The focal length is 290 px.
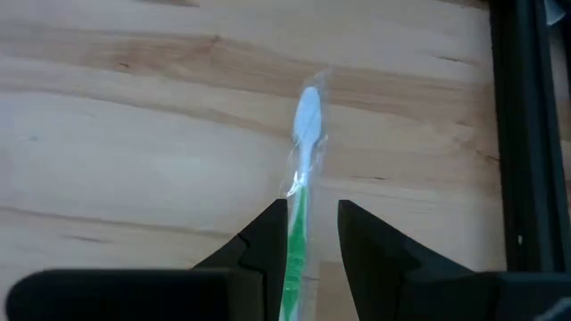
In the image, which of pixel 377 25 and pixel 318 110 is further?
pixel 377 25

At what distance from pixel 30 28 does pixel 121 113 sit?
0.229ft

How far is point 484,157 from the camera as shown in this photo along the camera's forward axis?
175mm

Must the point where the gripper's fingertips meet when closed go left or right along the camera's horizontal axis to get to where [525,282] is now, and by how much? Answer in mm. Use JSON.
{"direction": "right", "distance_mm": 18}

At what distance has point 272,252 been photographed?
0.068 meters

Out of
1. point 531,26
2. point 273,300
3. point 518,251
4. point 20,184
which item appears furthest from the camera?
point 531,26

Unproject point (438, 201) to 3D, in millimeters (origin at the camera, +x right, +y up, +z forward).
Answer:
(88, -23, 165)

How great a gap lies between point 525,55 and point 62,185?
27.3 centimetres

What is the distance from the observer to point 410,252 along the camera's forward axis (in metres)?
0.064

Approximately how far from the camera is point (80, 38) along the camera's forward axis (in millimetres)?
159

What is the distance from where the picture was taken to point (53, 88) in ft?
0.495

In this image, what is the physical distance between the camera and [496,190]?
0.172m

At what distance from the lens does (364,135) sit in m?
0.168

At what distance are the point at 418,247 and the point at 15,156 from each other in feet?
0.598

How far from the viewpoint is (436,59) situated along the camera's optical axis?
18.6cm

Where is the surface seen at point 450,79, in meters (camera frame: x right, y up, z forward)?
(0.105, 0.052, 0.184)

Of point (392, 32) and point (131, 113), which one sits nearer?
point (131, 113)

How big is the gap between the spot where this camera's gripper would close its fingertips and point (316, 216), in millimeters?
47

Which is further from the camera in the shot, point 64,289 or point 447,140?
point 447,140

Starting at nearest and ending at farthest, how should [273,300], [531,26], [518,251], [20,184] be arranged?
[273,300]
[20,184]
[518,251]
[531,26]

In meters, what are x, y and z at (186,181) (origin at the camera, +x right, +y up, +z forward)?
(-0.052, -0.010, 0.150)

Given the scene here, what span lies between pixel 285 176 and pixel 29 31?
15.9 cm

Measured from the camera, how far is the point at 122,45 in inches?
6.33

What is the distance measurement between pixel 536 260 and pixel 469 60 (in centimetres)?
12.6

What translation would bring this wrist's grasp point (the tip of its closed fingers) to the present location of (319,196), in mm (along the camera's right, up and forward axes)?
(8, -1, 48)

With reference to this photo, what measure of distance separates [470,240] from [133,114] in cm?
19.9

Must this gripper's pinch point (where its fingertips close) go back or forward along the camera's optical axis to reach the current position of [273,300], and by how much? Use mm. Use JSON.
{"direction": "back", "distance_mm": 38}
